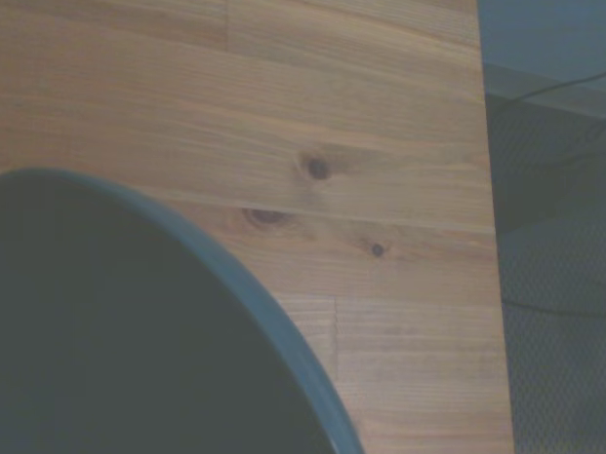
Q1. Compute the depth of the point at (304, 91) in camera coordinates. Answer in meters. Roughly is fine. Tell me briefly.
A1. From where the picture was taken, the point at (304, 91) is about 0.36 m away.

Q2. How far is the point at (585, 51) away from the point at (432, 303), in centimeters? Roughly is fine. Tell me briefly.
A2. The Euclidean distance from the point at (585, 51) to the point at (432, 303) measures 112 cm.

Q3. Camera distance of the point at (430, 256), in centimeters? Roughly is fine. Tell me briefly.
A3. In camera coordinates, the point at (430, 256) has a depth of 37 cm.

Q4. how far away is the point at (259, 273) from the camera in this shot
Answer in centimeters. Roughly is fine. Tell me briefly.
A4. The camera sees the point at (259, 273) at a depth of 33 cm.

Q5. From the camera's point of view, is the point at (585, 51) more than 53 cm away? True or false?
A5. True.

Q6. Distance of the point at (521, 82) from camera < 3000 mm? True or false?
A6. True.

